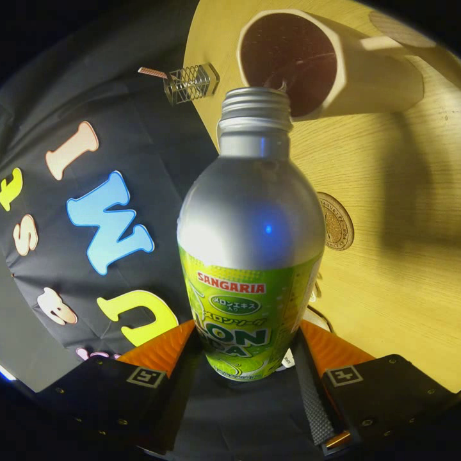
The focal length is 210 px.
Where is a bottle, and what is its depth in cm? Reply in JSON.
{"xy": [251, 218], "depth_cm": 6.9}
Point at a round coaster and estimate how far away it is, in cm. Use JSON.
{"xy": [336, 216], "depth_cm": 29.9}
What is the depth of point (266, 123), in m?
0.07
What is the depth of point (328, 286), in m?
0.43
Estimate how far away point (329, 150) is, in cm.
23.8
